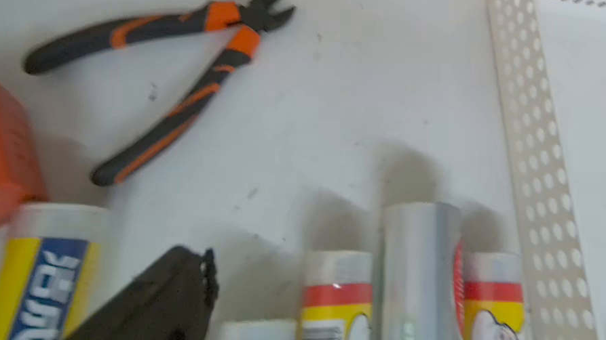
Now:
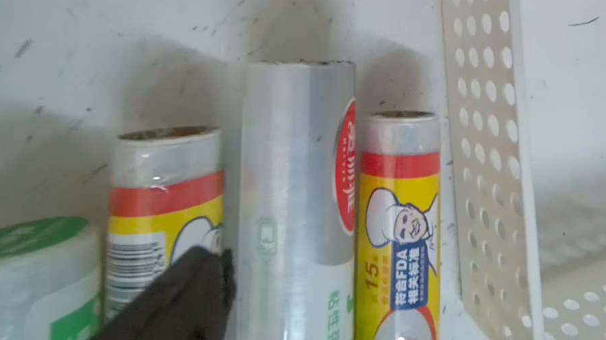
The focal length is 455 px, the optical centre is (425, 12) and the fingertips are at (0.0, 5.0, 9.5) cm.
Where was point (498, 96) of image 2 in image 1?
[563, 233]
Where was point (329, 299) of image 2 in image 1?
out of view
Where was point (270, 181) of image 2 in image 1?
[407, 289]
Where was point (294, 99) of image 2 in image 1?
[422, 227]
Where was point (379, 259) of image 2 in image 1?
out of view
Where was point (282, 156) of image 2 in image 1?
[415, 270]
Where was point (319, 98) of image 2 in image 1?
[441, 227]
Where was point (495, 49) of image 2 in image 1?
[557, 198]
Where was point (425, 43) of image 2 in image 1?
[501, 205]
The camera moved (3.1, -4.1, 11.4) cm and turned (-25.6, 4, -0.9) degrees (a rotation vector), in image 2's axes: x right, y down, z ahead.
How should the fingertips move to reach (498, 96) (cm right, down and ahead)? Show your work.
Match in image 1: (563, 233)
Lens distortion: small, but non-square pixels can throw off triangulation
Estimated depth ≈ 20.8 cm
Right of the camera ≈ 3.3 cm
Down from the camera ≈ 3.6 cm
From the fingertips = (right, down, depth) - fingertips = (3.3, 3.6, 20.8) - (0.0, 5.0, 9.5) = (3.3, -1.4, 11.3) cm
Would closing now pinch that exact spot? no
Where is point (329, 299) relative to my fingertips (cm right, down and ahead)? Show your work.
Match in image 1: out of view, so can't triangulate
Estimated depth ≈ 18.5 cm
Right of the camera ≈ -3.9 cm
Down from the camera ≈ 10.9 cm
From the fingertips = (right, down, depth) - fingertips = (-3.9, 10.9, 18.5) - (0.0, 5.0, 9.5) = (-3.9, 5.9, 9.0) cm
Would closing now pinch that exact spot? no
